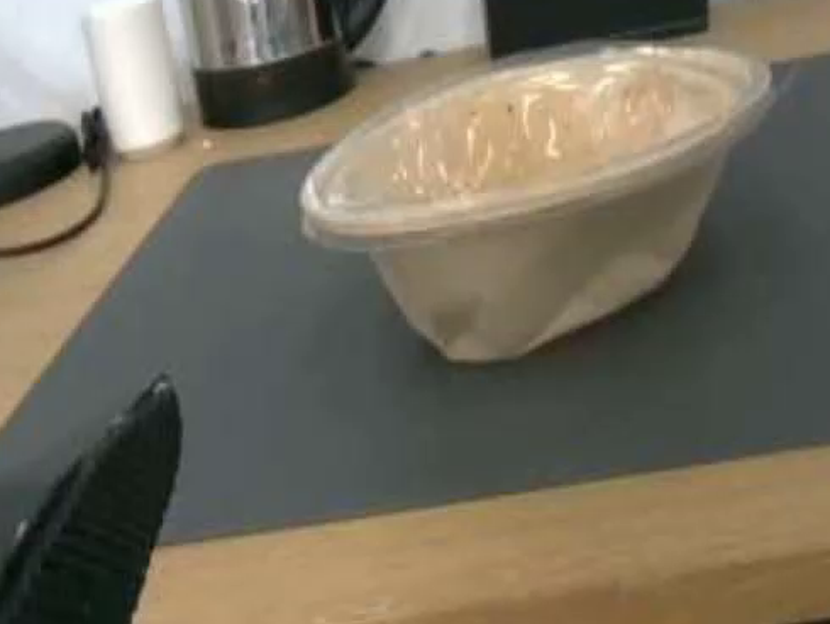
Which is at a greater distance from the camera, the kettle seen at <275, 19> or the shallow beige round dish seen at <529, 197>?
the kettle
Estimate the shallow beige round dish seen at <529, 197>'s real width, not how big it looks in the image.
approx. 6.5 in
